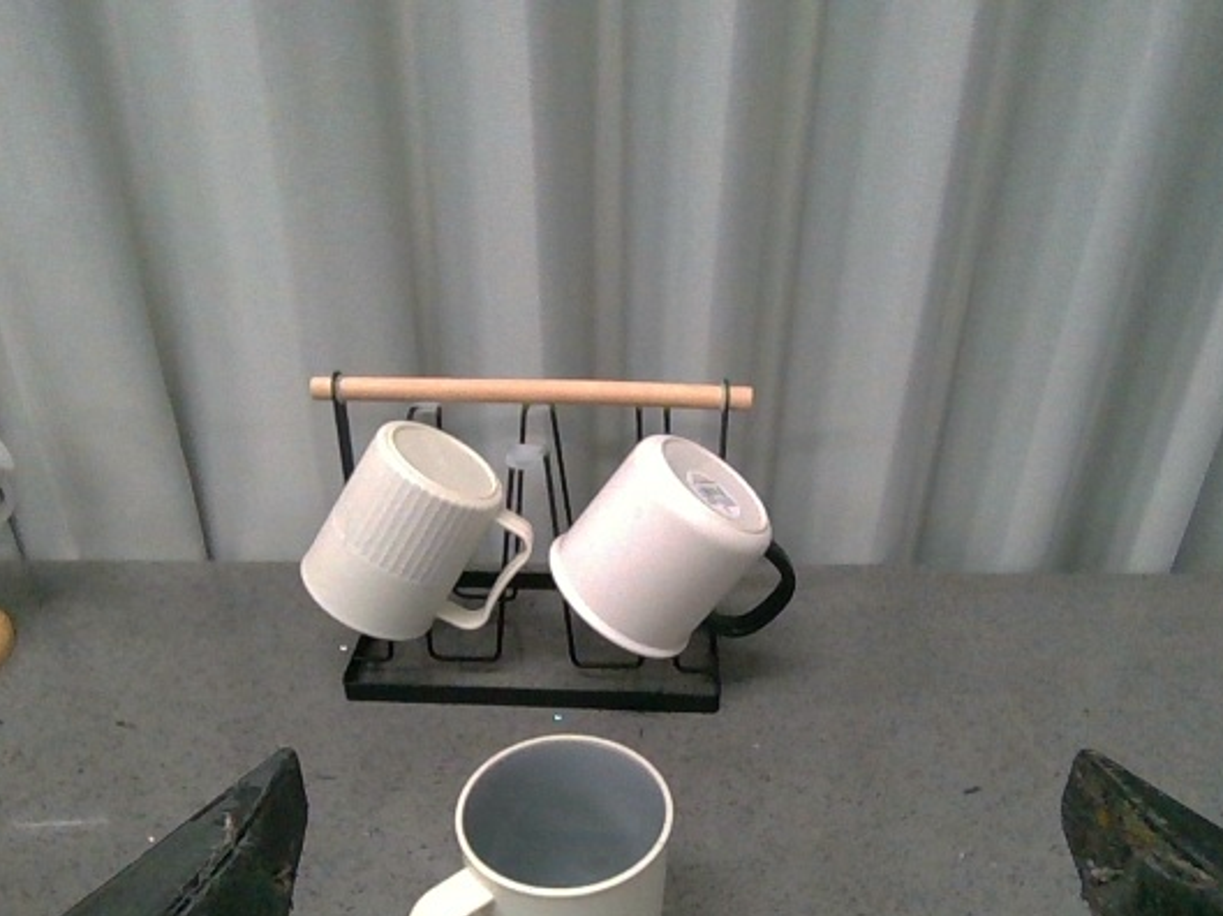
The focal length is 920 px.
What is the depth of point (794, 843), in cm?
46.1
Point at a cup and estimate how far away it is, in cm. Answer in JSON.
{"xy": [560, 815], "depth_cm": 40.6}
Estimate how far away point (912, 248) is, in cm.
58.8
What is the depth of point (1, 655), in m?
0.583
